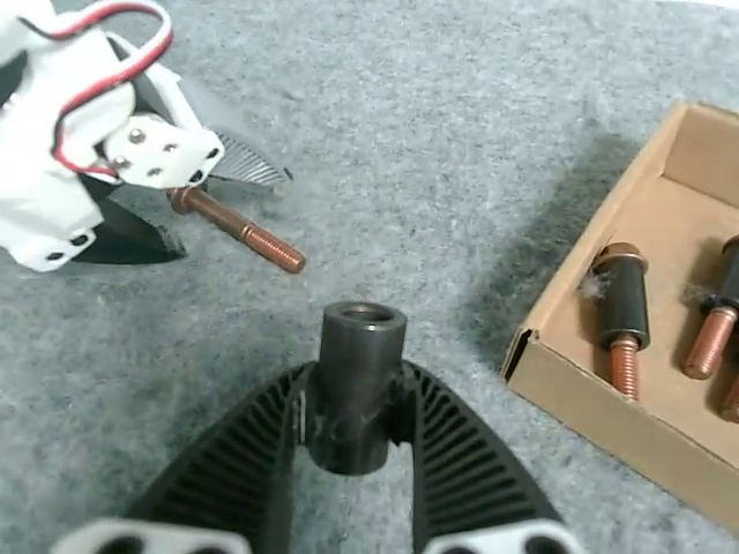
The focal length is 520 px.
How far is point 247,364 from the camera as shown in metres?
0.198

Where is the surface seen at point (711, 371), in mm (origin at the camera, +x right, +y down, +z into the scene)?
(123, 35, 197)

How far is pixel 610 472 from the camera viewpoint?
0.580 feet

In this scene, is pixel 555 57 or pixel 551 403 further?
pixel 555 57

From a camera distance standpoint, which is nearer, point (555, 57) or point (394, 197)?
point (394, 197)

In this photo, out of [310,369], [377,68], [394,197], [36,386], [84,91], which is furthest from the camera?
[377,68]

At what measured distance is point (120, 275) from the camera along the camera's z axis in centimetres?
22.2

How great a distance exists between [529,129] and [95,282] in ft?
0.756

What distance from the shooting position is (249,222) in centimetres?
23.4

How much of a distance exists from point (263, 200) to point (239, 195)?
0.013 m

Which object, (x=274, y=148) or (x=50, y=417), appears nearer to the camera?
(x=50, y=417)

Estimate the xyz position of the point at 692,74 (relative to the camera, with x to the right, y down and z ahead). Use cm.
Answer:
(19.4, -12.9, 33.0)

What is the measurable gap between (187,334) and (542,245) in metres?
0.158

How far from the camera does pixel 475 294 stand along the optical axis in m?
0.221

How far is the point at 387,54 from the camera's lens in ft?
1.096

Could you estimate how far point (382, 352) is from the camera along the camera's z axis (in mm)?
111

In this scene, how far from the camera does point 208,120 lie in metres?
0.190

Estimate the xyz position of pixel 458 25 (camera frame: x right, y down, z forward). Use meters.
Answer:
(0.051, -0.172, 0.358)

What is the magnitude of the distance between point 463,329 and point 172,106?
0.135 metres

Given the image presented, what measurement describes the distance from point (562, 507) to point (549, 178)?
0.161 metres

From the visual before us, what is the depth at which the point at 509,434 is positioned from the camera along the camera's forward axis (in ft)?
0.603

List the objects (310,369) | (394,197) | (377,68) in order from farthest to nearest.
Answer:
(377,68), (394,197), (310,369)

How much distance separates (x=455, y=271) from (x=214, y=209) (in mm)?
112
